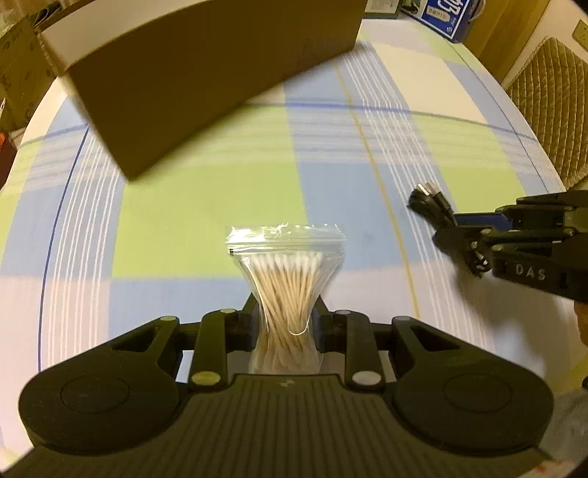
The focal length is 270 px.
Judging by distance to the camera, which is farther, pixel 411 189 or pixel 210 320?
pixel 411 189

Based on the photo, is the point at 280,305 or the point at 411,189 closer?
the point at 280,305

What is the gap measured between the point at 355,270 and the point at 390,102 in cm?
20.7

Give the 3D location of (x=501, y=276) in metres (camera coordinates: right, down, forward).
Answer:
(0.123, 0.025, 0.120)

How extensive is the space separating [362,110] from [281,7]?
0.134 metres

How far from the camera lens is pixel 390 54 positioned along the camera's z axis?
12.75 inches

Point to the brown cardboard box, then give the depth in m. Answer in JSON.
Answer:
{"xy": [206, 74], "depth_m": 0.179}

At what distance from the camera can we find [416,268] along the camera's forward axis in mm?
188

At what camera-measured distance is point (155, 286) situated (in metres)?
0.166

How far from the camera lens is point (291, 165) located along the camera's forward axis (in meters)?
0.218

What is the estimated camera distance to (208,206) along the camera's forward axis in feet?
0.642

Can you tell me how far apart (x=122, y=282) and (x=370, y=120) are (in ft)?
0.868

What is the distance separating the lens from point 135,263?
0.171 meters

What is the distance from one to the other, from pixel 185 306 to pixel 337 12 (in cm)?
31.8

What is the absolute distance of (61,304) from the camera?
0.148 metres

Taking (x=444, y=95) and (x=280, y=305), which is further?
(x=444, y=95)

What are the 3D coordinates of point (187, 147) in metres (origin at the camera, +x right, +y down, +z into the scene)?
(-0.086, -0.074, 0.217)

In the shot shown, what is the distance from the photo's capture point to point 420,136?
0.253 metres
